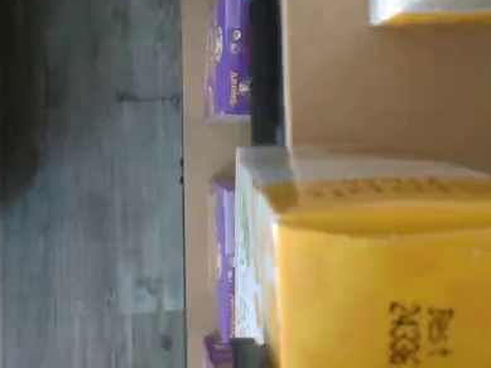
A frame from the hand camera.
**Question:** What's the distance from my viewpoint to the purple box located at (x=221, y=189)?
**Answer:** 748 mm

